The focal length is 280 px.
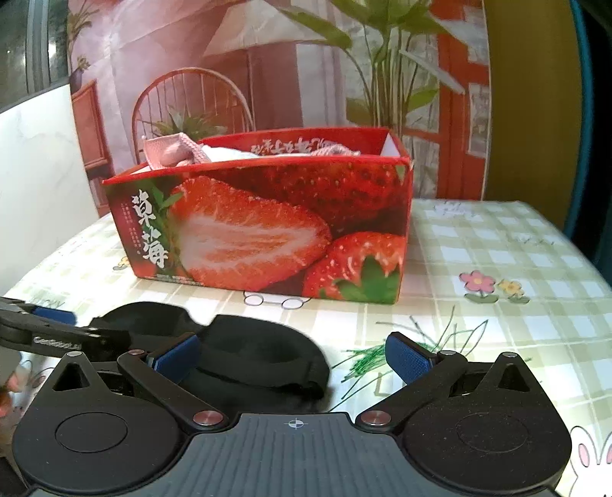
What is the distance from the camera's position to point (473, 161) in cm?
46.1

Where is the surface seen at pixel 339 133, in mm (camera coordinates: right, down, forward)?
(65, -190, 374)

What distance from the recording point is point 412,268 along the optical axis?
0.286 metres

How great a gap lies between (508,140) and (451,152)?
136mm

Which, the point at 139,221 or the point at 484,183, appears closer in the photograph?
the point at 139,221

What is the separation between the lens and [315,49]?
0.443 m

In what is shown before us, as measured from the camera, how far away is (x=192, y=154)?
0.300m

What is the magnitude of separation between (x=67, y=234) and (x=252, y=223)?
114.0 cm

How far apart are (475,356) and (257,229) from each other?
0.204 meters

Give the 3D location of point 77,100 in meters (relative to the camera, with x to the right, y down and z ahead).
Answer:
(-0.749, -0.578, 0.648)

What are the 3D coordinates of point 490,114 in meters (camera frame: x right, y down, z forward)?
(0.381, -0.293, 0.394)

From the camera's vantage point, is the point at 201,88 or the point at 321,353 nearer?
the point at 321,353

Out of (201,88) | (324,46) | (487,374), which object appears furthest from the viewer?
(201,88)

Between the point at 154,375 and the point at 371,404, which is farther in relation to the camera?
the point at 371,404

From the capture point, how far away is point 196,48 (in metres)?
0.495

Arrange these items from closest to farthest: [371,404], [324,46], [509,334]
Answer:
1. [371,404]
2. [509,334]
3. [324,46]

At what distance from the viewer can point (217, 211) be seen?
235 millimetres

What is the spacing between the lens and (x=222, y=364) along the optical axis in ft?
0.633

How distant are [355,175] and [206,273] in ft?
0.568

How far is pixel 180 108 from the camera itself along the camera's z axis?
59.5 cm

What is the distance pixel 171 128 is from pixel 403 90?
0.563 meters

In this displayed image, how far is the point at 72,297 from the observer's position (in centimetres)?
29.6

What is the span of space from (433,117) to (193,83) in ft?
1.763
